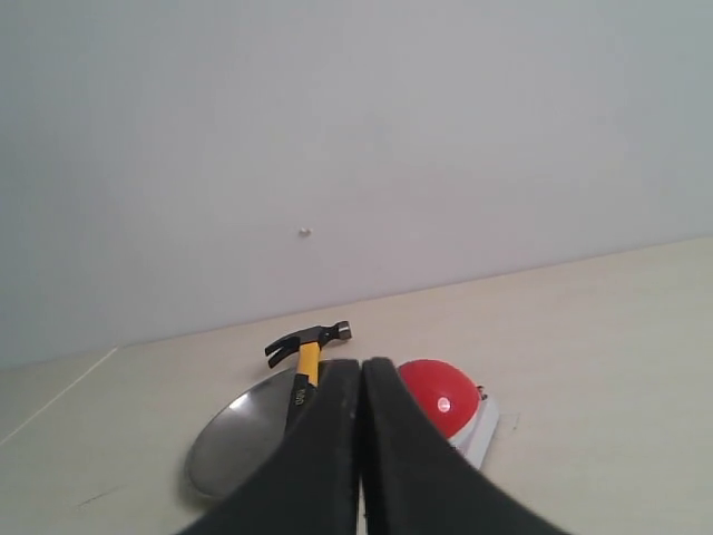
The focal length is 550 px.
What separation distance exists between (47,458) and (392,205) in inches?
22.31

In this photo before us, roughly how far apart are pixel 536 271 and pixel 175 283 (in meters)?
0.568

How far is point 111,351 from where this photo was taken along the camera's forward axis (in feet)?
3.443

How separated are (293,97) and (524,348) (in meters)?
0.396

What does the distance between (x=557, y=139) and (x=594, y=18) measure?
122 mm

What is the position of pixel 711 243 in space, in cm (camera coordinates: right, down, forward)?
(36.5, -0.3, 56.7)

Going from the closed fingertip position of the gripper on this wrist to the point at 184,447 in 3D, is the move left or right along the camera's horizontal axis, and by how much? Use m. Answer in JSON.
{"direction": "left", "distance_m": 0.191}

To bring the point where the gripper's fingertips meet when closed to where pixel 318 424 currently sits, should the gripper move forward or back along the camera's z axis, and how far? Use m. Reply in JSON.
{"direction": "back", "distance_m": 0.032}

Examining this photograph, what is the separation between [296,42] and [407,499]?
0.638 meters

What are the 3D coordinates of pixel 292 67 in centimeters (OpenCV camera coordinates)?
(-7.5, -21.4, 65.9)

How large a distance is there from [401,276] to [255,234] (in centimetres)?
22.3

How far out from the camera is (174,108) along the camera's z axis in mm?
744

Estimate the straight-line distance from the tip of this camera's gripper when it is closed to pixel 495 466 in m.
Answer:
0.333

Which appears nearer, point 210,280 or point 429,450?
point 429,450

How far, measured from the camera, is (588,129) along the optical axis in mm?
579

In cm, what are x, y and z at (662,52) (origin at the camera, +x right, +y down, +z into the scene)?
(29.1, -18.3, 52.5)

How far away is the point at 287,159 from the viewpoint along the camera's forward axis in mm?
721

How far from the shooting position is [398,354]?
0.611 m

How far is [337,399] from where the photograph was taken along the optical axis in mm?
96

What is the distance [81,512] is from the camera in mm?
583

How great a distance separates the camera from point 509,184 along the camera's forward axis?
0.635 m

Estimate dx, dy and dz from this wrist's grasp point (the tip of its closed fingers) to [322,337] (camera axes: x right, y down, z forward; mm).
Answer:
(-41, 79, 558)

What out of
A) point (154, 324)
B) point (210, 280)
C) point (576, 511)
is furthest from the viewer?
point (154, 324)

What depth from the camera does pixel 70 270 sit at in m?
0.977

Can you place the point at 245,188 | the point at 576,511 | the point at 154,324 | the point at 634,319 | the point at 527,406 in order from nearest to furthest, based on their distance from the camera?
1. the point at 576,511
2. the point at 527,406
3. the point at 634,319
4. the point at 245,188
5. the point at 154,324

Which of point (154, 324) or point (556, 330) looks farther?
point (154, 324)

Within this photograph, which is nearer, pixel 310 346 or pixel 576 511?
pixel 576 511
